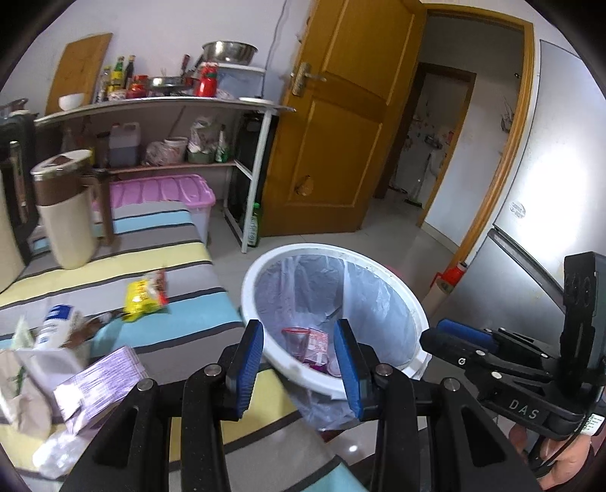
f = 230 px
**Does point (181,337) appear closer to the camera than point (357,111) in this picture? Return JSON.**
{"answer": true}

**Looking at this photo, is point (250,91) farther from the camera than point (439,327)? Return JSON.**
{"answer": true}

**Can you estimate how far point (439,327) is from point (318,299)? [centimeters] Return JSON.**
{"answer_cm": 26.1}

